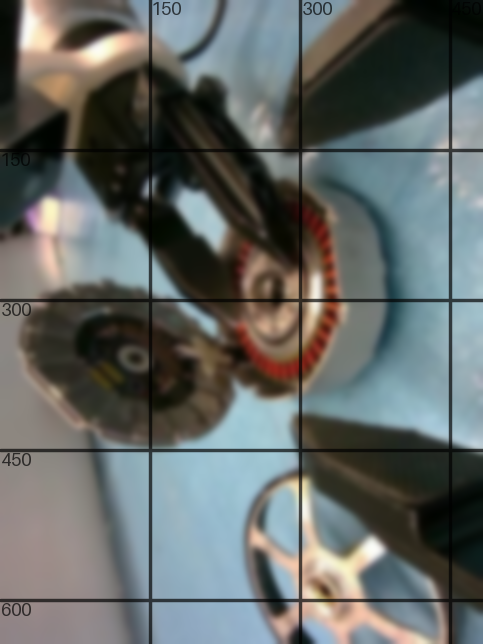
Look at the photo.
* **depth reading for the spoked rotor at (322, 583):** 14 cm
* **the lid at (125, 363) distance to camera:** 17 cm
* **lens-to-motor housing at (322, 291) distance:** 15 cm
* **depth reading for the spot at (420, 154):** 14 cm
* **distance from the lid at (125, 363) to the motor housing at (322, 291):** 9 cm
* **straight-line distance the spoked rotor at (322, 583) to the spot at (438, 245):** 13 cm
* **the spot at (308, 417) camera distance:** 10 cm
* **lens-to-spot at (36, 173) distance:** 14 cm
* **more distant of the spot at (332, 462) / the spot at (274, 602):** The spot at (274, 602)
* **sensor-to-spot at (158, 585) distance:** 37 cm
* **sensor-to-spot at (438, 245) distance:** 14 cm
